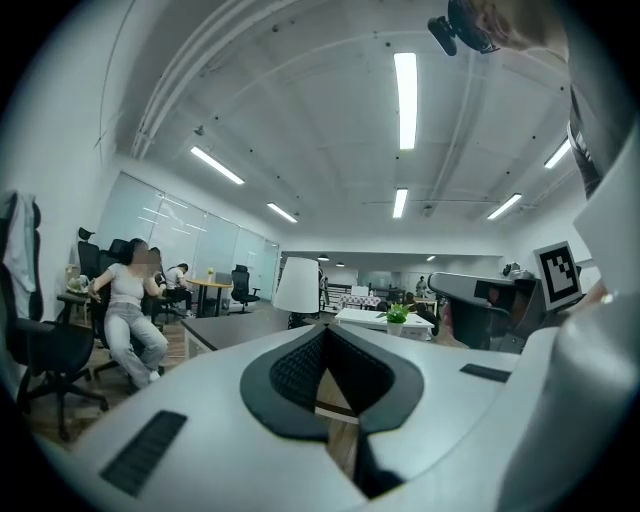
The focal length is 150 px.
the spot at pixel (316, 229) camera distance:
210.6 inches
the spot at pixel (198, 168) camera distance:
100.8 inches
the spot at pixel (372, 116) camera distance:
71.9 inches
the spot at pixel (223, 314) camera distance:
119.2 inches
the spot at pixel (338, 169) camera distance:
125.9 inches
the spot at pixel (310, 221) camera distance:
215.5 inches
